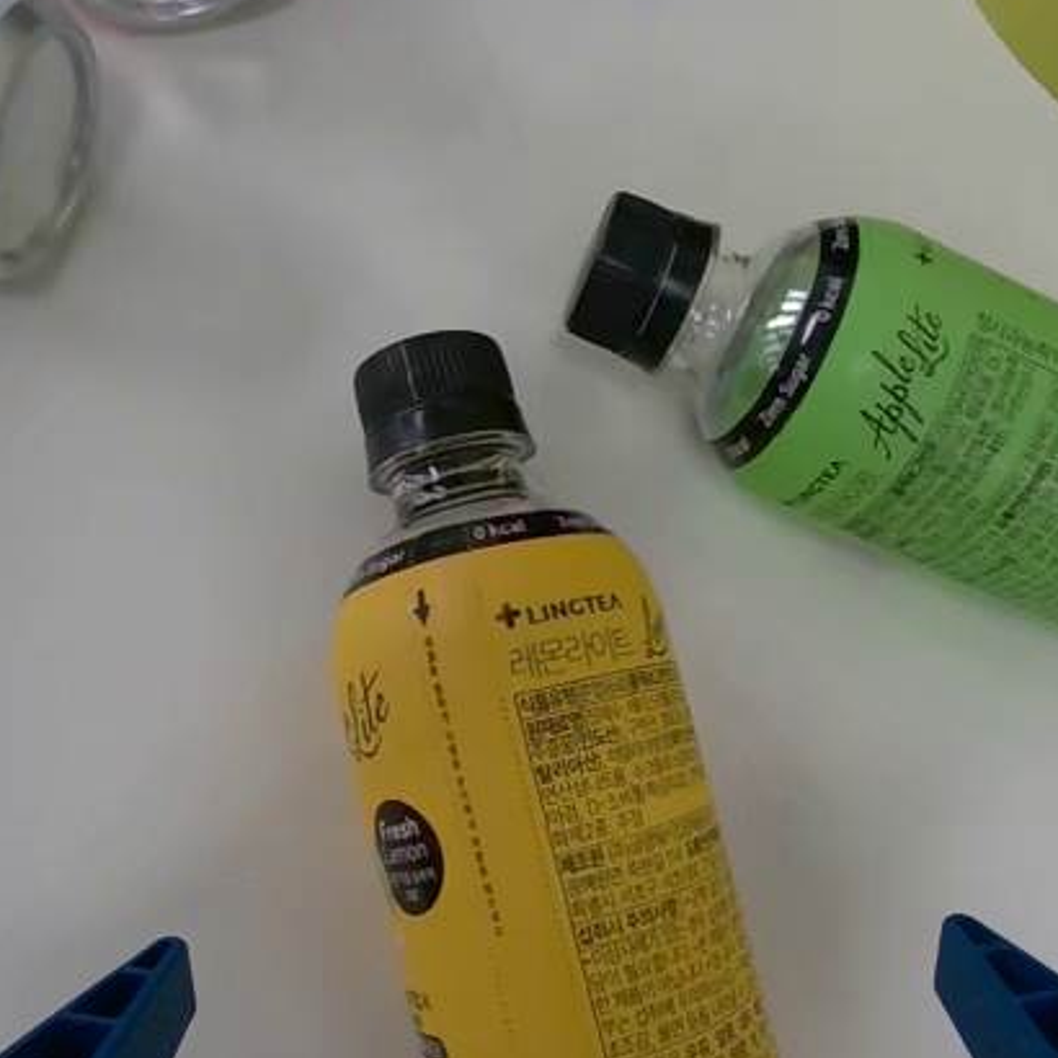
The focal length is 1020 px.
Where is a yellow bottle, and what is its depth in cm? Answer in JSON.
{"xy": [587, 945], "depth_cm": 16.0}
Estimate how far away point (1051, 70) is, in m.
0.285
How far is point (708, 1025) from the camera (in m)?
0.165
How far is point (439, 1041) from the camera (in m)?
0.171
